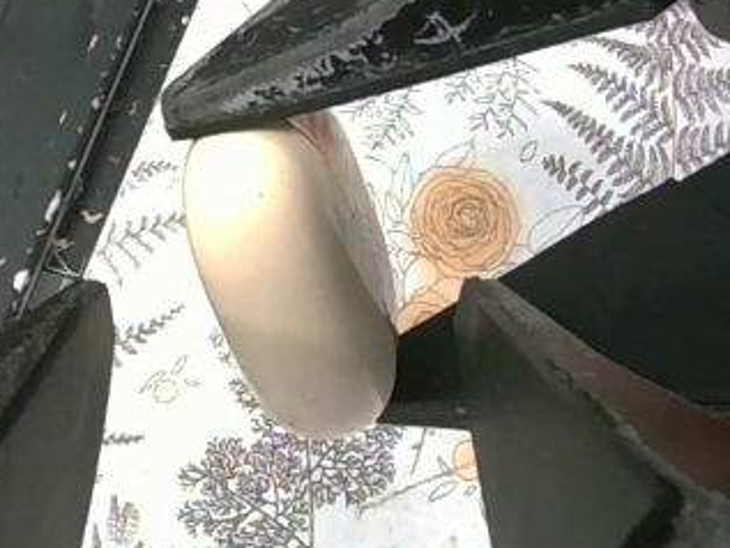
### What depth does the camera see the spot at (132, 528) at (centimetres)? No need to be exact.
31

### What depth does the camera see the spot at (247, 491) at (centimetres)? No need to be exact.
32

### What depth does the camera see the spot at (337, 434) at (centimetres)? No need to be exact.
15

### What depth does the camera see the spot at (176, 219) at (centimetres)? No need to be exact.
33

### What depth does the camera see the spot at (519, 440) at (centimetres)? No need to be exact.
12

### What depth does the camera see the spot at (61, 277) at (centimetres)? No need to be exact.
32

